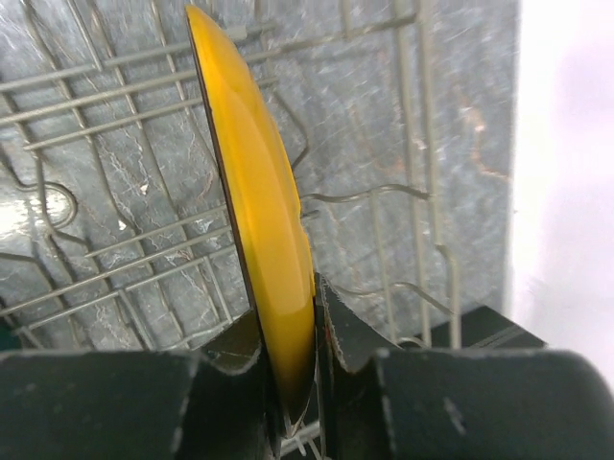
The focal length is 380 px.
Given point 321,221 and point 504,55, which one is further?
point 504,55

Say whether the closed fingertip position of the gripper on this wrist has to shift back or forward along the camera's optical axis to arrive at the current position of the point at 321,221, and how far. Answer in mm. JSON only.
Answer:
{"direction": "forward", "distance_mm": 152}

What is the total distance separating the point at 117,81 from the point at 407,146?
21.6cm

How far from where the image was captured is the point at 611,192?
0.33 metres

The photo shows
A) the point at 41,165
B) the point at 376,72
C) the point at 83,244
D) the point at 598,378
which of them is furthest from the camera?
the point at 376,72

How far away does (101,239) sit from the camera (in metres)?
0.24

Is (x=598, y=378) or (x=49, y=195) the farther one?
(x=49, y=195)

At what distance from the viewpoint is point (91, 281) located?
24.2 cm

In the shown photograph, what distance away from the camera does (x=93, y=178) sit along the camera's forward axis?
22.5 centimetres

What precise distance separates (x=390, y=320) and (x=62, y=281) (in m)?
0.27

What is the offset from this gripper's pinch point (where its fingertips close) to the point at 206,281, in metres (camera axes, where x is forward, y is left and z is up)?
(0.129, 0.071, -0.017)

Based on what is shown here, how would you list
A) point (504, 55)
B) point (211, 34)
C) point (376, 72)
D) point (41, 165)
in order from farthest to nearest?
point (504, 55)
point (376, 72)
point (41, 165)
point (211, 34)

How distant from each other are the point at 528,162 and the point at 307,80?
25.9cm

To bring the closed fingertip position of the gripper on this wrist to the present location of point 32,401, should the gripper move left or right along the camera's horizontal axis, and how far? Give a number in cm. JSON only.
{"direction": "left", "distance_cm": 2.1}

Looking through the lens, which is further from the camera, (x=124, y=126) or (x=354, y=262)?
(x=354, y=262)

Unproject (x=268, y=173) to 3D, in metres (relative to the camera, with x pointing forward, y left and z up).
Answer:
(0.086, 0.008, 0.013)

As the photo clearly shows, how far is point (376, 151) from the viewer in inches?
11.83

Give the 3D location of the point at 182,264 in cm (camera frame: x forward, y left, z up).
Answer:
(26.3, 8.6, -2.4)

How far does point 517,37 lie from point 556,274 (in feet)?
0.82

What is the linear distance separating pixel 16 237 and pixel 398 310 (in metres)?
0.31

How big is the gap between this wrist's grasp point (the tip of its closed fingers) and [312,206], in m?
0.15

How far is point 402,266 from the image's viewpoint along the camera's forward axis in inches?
13.99

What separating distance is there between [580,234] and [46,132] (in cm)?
45.2

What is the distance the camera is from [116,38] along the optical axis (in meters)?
0.21

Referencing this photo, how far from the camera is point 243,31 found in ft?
0.75

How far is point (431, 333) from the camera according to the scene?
0.40m

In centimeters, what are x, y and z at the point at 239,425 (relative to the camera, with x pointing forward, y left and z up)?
(5.6, 1.0, -2.9)
